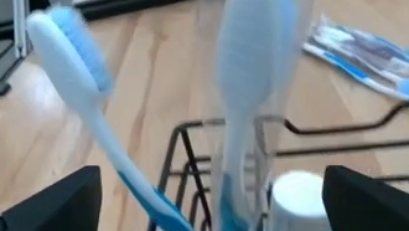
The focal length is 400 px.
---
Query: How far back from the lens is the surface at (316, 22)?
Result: About 506 millimeters.
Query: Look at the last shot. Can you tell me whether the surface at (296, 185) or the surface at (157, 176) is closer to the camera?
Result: The surface at (296, 185), it seems.
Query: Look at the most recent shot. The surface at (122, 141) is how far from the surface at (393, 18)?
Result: It's about 345 millimeters.
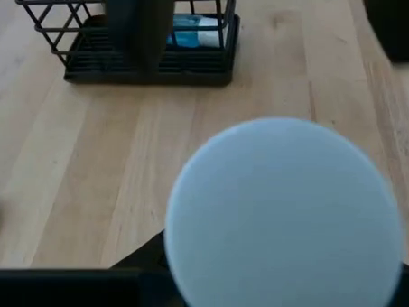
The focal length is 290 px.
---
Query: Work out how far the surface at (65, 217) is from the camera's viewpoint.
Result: 207 millimeters.
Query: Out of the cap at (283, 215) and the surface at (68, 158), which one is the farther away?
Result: It's the surface at (68, 158).
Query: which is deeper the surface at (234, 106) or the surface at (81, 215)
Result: the surface at (234, 106)
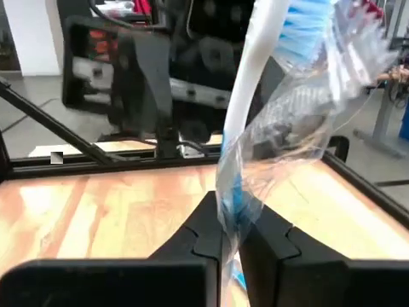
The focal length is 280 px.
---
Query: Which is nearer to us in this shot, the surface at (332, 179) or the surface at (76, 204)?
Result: Looks like the surface at (76, 204).
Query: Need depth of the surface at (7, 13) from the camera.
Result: The surface at (7, 13) sits about 4488 millimeters away.
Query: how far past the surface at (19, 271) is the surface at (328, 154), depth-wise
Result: 619 millimeters.
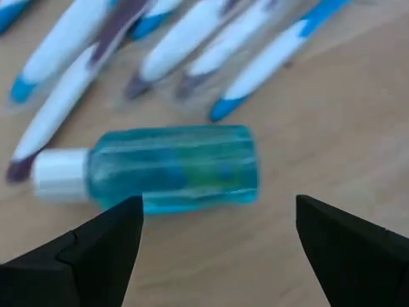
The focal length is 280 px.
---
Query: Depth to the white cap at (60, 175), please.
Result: Estimated at 106 millimeters.
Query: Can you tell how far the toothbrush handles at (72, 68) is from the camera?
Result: It's about 124 millimeters away.
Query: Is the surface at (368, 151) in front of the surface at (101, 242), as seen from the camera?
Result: no
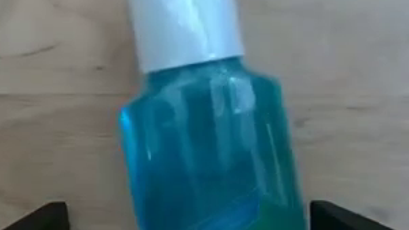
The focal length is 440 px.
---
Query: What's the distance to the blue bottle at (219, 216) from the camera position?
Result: That's 91 millimeters.
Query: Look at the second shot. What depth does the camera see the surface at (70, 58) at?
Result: About 269 millimeters from the camera.
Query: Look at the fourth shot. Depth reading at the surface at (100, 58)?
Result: I'd say 127 millimeters.
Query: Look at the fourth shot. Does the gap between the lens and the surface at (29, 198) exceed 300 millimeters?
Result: no
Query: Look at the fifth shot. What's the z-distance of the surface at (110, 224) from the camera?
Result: The camera is 112 millimeters from the surface at (110, 224).
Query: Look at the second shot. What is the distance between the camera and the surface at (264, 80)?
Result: It's about 248 millimeters away.
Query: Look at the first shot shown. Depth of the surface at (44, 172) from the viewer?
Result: It's about 357 millimeters away.
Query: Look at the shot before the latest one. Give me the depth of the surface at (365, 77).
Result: About 159 millimeters from the camera.
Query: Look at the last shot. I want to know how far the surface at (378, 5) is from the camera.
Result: Roughly 120 millimeters.
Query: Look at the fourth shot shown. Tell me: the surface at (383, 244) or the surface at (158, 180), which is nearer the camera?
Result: Pretty sure it's the surface at (383, 244).
